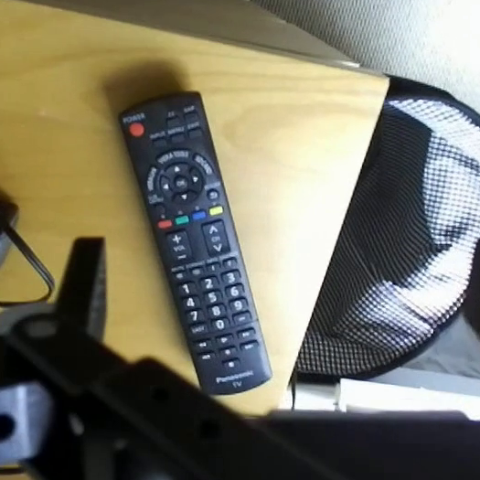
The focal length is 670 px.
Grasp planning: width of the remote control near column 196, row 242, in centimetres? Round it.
5 centimetres wide.
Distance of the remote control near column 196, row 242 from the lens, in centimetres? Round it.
About 41 centimetres from the camera.
